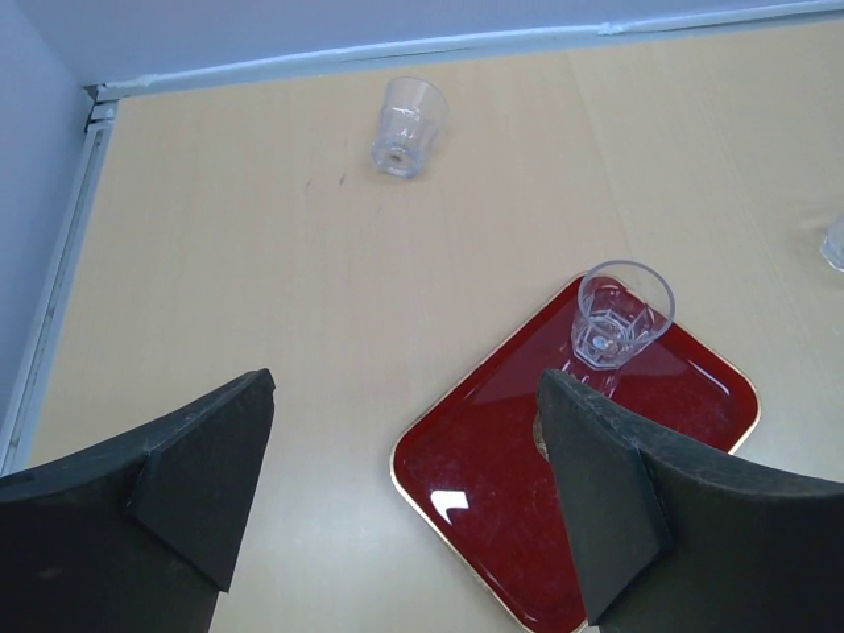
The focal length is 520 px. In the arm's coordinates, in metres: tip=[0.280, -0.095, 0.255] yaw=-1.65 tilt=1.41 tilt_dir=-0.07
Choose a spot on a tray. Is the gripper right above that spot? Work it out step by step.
Tray: pixel (496, 496)
Where the gripper would land: (436, 515)
Error right in the image ≈ 0.042 m
Error up in the image ≈ 0.012 m
Image right, in the arm's axes = (cos(yaw), sin(yaw)) = (cos(-1.65), sin(-1.65)) = (-0.079, -0.997)
Image up, in the arm's axes = (-sin(yaw), cos(yaw)) = (0.997, -0.079)
Move = error right × image right + error up × image up = 0.042 × (-0.079, -0.997) + 0.012 × (0.997, -0.079) = (0.009, -0.043) m
New position = tip + move = (0.280, -0.095) + (0.009, -0.043) = (0.289, -0.138) m
Length of the move = √(0.009² + (-0.043)²) = 0.044 m
Lined up (within 0.02 m)? 0.044 ≥ 0.02, so no
